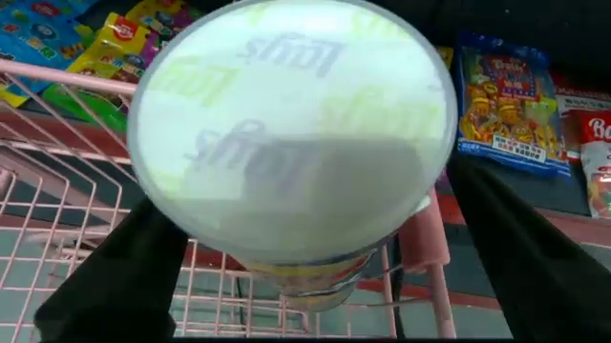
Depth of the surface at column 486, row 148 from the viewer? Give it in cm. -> 42 centimeters
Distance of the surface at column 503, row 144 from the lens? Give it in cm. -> 42 centimeters
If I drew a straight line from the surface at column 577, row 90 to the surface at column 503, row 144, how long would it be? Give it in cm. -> 23 centimeters
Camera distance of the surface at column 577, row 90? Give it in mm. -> 515 millimeters
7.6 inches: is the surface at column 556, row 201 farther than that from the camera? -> yes
